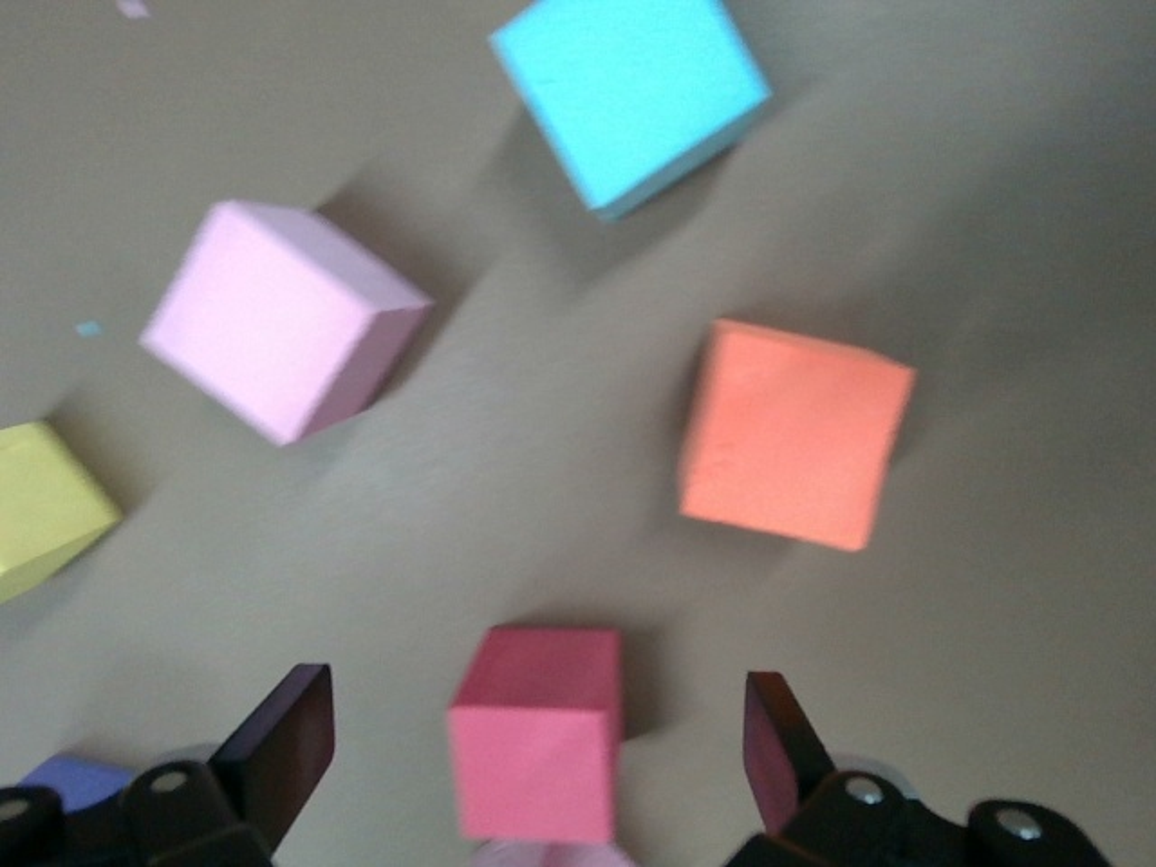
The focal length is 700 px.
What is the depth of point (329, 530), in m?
0.320
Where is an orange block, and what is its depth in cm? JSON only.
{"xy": [797, 414], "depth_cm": 22.3}
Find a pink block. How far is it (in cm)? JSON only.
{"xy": [282, 316], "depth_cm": 23.6}
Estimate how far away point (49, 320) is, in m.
0.313
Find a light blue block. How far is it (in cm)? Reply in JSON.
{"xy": [640, 89], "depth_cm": 20.5}
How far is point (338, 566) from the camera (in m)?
0.323
